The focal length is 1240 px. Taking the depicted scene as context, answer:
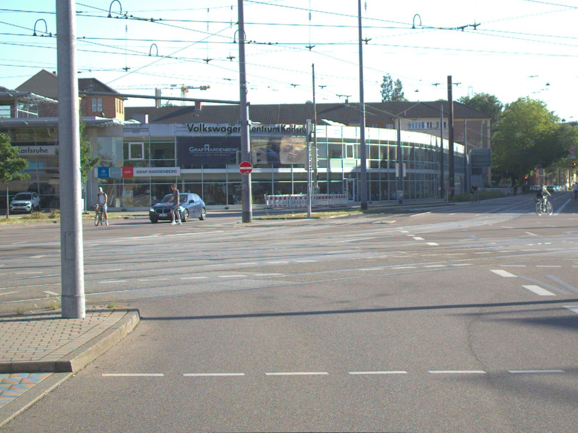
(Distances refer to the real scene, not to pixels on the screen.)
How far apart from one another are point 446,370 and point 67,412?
375cm

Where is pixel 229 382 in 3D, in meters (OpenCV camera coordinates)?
(-0.49, 1.36, 10.20)

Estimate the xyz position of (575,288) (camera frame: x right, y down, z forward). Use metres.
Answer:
(4.47, 1.11, 19.27)

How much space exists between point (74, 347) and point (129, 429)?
338 cm

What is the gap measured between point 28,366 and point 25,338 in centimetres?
183

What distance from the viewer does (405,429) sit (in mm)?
8093

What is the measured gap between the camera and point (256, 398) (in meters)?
9.31

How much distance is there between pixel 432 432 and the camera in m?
8.02

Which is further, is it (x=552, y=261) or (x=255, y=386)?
(x=552, y=261)

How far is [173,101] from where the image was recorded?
5631 cm

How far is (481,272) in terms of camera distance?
72.5 ft

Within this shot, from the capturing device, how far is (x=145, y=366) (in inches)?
435

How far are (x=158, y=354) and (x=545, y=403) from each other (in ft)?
13.2

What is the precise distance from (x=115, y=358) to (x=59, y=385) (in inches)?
68.2

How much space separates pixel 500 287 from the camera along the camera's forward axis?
19275mm

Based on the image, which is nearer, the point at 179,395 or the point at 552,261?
the point at 179,395

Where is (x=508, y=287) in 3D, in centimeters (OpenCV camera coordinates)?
(343, 111, 1928)

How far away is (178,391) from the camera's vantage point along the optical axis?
31.8 feet

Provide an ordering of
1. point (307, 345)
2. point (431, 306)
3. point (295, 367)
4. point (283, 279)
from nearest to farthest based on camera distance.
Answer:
point (295, 367) → point (307, 345) → point (431, 306) → point (283, 279)

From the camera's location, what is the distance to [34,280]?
2128 centimetres

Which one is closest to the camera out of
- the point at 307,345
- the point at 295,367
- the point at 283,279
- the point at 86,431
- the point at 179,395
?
the point at 86,431

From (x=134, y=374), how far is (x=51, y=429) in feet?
8.21

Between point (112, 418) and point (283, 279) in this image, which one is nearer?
point (112, 418)
